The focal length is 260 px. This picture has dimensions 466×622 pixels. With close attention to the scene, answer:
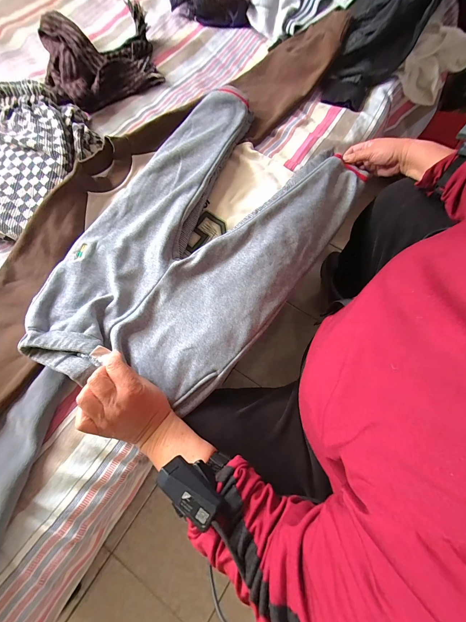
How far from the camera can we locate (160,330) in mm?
417

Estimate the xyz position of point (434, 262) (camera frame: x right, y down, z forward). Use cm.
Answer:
(19.9, -4.8, 25.7)

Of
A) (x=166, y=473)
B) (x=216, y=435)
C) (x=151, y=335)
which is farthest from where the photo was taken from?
(x=151, y=335)

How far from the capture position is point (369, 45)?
573 millimetres

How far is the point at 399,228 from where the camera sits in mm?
482

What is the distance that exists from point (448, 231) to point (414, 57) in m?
0.620

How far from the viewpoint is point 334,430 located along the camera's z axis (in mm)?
227

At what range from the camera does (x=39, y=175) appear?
47.9 cm

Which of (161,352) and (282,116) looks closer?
(161,352)

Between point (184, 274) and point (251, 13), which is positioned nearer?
point (184, 274)

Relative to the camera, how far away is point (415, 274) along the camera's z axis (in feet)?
0.881

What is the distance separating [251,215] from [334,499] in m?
0.426

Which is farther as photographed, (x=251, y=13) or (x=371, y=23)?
(x=251, y=13)

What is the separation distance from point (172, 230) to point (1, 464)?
1.371 ft

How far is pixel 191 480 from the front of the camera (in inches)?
10.90

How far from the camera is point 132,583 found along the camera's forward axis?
2.317ft

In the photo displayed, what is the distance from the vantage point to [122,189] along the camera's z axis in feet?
1.671

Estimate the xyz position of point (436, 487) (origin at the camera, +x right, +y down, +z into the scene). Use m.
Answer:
(0.112, 0.098, 0.148)

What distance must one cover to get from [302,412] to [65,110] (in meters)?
0.713

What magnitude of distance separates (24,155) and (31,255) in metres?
0.217

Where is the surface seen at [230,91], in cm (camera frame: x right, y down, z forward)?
(-0.6, -46.3, 53.5)

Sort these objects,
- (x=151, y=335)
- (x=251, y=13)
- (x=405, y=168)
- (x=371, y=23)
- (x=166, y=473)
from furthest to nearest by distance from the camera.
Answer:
(x=251, y=13) > (x=371, y=23) > (x=405, y=168) > (x=151, y=335) > (x=166, y=473)

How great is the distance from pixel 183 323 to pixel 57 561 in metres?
0.370
